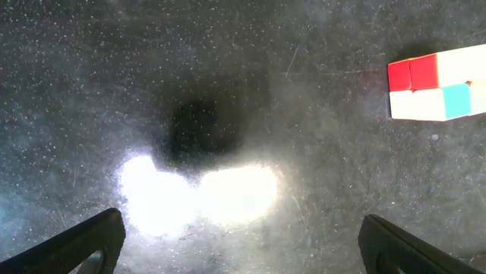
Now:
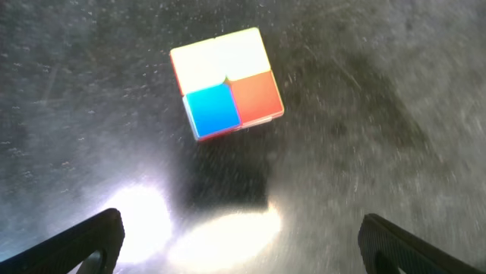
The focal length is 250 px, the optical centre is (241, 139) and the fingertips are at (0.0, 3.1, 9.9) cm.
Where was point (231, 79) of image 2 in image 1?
[472, 80]
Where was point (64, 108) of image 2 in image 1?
[300, 81]
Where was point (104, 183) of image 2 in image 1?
[320, 144]
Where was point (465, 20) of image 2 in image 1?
out of view
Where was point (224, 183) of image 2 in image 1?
[400, 153]
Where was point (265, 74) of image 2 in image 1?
out of view
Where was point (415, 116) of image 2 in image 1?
out of view
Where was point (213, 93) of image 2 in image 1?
[459, 88]
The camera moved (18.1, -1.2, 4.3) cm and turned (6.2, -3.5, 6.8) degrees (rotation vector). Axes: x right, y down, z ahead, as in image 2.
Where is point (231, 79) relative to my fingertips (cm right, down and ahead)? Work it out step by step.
In image 1: (472, 80)
Lens distortion: small
Corrected for the turn = (472, 80) rotated by (-6.2, 3.5, -6.8) degrees = (488, 77)
Shift in x = 488 − 231 = 257 px
Pixels from centre = 488 − 241 = 247 px
Depth = (focal length × move right − pixels from centre × move ahead) / shift = (250 × 18.1 − 247 × 4.3) / 257 = (4525 − 1062.1) / 257 = 3462.9 / 257 = 13.5 cm
Right of the camera = (x − centre x) × depth / focal length = (231 − 241) × 13.5 / 250 = -0.5 cm
Down from the camera = (y − centre y) × depth / focal length = (79 − 139) × 13.5 / 250 = -3.2 cm
From the fingertips = (right, down, depth) − fingertips = (-0.5, -3.2, 13.5) − (0.0, 3.1, 9.9) = (-0.5, -6.3, 3.6) cm
Is that point where the fingertips would close? no
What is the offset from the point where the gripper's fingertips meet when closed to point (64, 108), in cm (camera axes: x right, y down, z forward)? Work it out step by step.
In image 1: (300, 81)
Lens distortion: small
Corrected for the turn = (300, 81) rotated by (-6.2, 3.5, -6.8) degrees = (309, 101)
Shift in x = 309 − 64 = 245 px
Pixels from centre = 309 − 241 = 68 px
Depth = (focal length × move right − pixels from centre × move ahead) / shift = (250 × 18.1 − 68 × 4.3) / 245 = (4525 − 292.4) / 245 = 4232.6 / 245 = 17.3 cm
Right of the camera ≈ -12.4 cm
Down from the camera ≈ -2.2 cm
From the fingertips = (right, down, depth) − fingertips = (-12.4, -2.2, 17.3) − (0.0, 3.1, 9.9) = (-12.4, -5.3, 7.4) cm
Is that point where the fingertips would close? no
